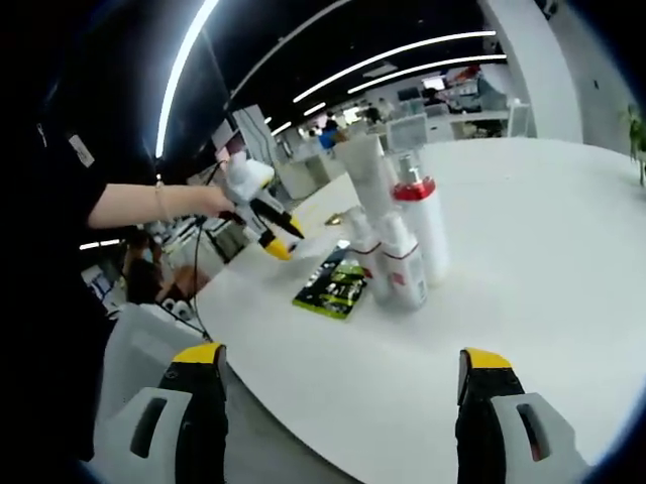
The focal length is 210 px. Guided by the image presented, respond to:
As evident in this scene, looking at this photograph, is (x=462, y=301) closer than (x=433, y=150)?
Yes

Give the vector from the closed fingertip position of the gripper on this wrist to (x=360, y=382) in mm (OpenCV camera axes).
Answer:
(14, 76, 52)

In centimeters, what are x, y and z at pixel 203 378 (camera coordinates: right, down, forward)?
(-5.5, 5.4, 6.5)

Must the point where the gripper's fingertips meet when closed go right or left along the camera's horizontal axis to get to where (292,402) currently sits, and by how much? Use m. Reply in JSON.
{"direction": "left", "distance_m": 0.057}

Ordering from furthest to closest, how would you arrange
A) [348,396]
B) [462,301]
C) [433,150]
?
[433,150] > [462,301] > [348,396]

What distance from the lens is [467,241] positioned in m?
0.277

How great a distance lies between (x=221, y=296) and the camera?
0.454 m

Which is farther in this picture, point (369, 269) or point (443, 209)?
point (443, 209)

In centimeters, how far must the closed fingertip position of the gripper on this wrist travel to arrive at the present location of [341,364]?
10.4

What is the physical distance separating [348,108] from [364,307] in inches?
205.04

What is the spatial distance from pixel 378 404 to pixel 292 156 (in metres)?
4.148

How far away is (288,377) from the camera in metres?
0.213

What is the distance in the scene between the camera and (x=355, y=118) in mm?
4284

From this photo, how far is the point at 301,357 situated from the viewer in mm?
234

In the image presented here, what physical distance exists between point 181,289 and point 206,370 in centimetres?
155.1

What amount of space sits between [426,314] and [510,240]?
178 mm

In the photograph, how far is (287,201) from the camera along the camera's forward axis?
154.50 inches

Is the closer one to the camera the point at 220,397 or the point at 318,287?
the point at 220,397

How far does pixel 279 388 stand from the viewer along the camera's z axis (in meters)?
0.203

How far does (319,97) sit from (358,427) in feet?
17.804

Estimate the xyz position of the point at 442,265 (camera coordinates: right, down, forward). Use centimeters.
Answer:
(12.6, 1.8, 22.6)

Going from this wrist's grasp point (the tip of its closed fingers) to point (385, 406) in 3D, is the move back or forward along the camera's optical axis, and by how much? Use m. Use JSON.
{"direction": "forward", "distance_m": 0.021}

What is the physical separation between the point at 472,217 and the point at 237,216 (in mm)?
417

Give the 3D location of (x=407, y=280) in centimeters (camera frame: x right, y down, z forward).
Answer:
(7.1, 3.1, 20.0)

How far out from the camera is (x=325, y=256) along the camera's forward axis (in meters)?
0.410

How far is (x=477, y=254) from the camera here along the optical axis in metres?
0.248

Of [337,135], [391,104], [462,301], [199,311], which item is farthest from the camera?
[391,104]
